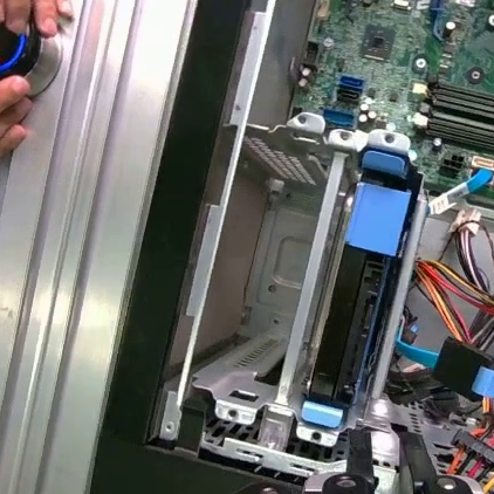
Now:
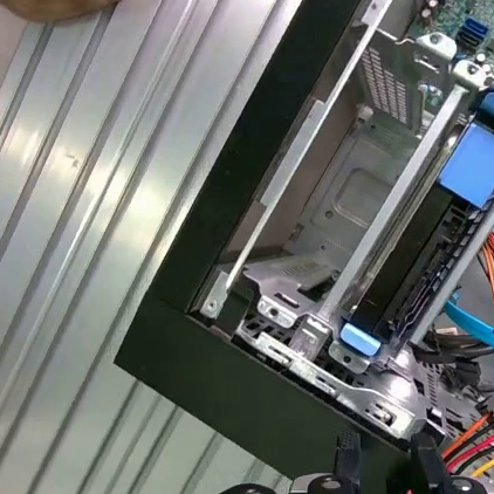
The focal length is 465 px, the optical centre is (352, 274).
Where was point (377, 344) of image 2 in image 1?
[339, 413]
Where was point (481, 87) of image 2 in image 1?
[358, 148]
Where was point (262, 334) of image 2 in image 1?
[227, 439]
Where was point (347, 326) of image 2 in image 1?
[305, 404]
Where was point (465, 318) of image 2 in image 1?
[422, 355]
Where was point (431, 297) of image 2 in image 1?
[379, 349]
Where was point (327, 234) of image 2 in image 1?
[275, 308]
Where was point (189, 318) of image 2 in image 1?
[149, 448]
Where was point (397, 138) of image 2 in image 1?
[314, 199]
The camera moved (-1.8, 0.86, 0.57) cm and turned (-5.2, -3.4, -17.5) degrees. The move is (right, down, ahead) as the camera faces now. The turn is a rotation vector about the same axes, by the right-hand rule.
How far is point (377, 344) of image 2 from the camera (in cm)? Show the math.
In image 1: (339, 413)
Lens distortion: small
With the camera's turn undone = (339, 413) rotated by (5.2, 3.4, 17.5) degrees = (332, 363)
Disparity in x = 332 - 377 = -45 px
Pixels from centre = 332 - 352 = -20 px
Depth = (focal length · move right - pixels from centre · move ahead) / disparity = (465 · (-1.8) - (-20) · 0.57) / (-45) = (-837 - (-11.4)) / (-45) = -825.6 / (-45) = 18.3 cm
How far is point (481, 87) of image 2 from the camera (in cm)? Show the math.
In image 1: (358, 148)
Lens distortion: small
With the camera's turn undone = (358, 148) rotated by (5.2, 3.4, 17.5) degrees = (431, 114)
Disparity in x = 431 - 481 = -50 px
Pixels from centre = 431 - 352 = 79 px
Depth = (focal length · move right - pixels from centre · move ahead) / disparity = (465 · (-1.8) - 79 · 0.57) / (-50) = (-837 - 45.03) / (-50) = -882.03 / (-50) = 17.6 cm
